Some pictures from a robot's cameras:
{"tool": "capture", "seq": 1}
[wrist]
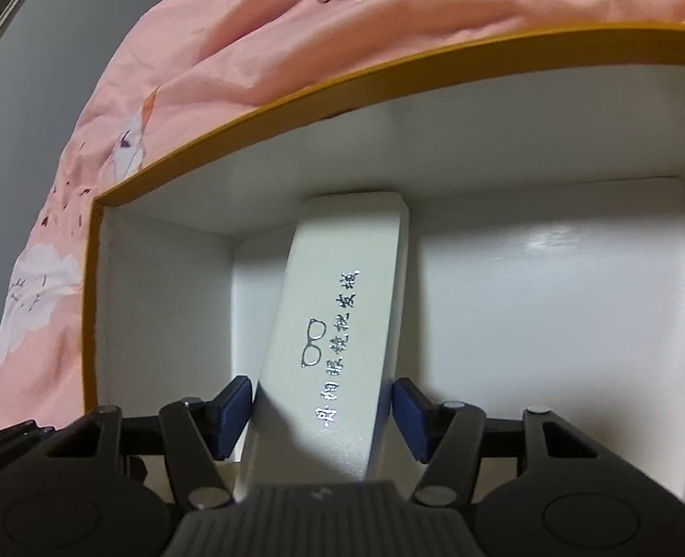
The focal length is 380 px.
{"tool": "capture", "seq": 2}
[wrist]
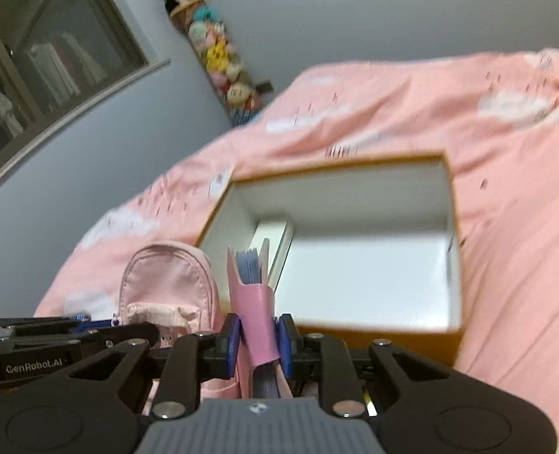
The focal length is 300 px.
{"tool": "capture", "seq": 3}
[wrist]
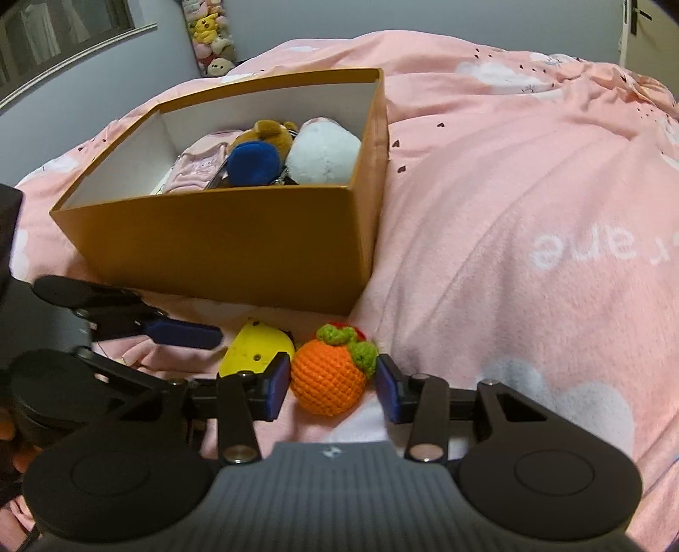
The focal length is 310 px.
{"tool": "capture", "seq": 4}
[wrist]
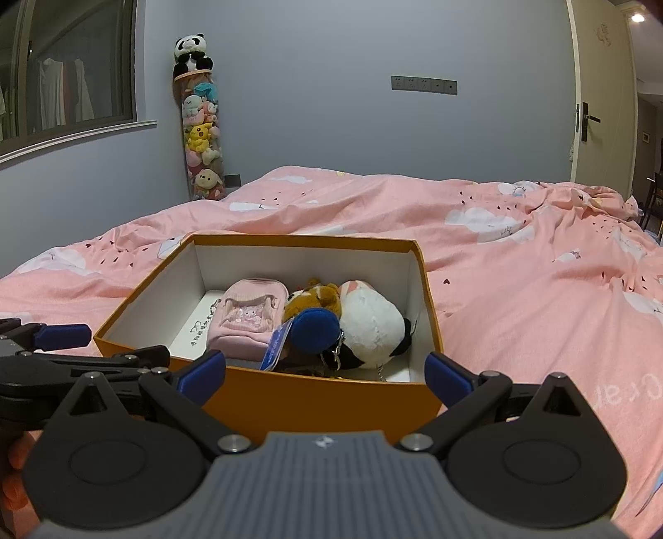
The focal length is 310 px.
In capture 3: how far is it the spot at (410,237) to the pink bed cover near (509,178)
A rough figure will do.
about 7 cm
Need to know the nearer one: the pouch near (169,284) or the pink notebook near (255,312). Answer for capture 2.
the pink notebook
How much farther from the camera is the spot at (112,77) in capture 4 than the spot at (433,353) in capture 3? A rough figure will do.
111 cm
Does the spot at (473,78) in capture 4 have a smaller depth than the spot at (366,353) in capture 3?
no
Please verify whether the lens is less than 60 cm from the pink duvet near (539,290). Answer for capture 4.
yes
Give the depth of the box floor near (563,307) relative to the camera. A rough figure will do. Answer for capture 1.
about 16 cm
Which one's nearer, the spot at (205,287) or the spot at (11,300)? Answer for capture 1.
the spot at (205,287)
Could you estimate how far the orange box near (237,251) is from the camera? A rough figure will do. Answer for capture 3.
about 20 cm
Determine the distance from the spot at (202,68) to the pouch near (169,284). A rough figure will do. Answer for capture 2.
about 216 cm
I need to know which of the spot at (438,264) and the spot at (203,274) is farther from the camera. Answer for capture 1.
the spot at (203,274)
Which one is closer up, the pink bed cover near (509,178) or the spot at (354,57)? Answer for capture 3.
the pink bed cover near (509,178)
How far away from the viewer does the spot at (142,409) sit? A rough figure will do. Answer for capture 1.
about 19 cm
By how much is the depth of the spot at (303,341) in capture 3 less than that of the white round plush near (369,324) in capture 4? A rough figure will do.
9 cm
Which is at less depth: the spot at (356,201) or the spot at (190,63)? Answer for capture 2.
the spot at (356,201)
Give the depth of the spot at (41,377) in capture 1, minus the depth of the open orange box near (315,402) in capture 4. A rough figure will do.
6 cm
